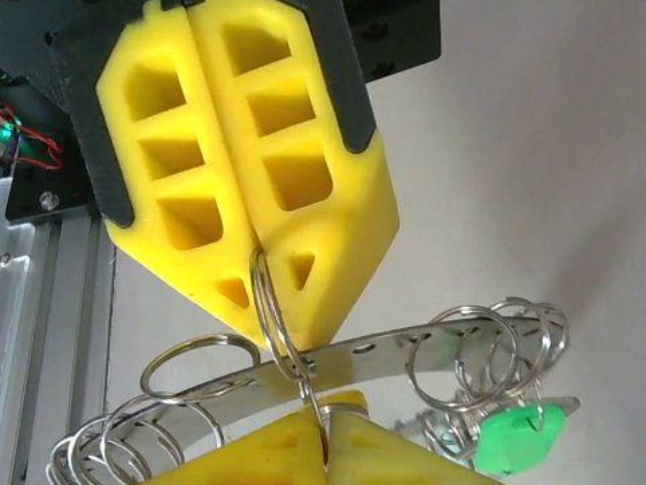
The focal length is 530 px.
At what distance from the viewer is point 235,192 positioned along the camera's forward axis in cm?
9.0

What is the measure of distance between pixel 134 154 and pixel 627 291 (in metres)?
0.294

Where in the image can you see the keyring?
(429, 340)

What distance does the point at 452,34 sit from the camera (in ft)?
1.455

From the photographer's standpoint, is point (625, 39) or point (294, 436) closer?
point (294, 436)

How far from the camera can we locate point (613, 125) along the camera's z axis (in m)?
0.368

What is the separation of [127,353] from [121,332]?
0.015 m

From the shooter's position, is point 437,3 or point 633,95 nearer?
point 437,3

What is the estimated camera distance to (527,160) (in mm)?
359

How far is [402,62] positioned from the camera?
14.5 centimetres

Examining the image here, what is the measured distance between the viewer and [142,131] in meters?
0.092

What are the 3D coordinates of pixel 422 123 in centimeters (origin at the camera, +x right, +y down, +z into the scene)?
(7.3, -8.7, 39.0)

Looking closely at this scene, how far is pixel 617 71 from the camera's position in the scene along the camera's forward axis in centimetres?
39.6

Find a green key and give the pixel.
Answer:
(520,438)

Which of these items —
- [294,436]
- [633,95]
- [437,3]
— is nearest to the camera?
[294,436]

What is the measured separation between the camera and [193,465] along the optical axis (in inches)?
2.78

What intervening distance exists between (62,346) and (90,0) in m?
0.271

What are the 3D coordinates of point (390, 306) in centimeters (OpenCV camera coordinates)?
(4.0, 3.8, 31.0)

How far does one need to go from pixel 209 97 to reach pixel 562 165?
31.8 cm
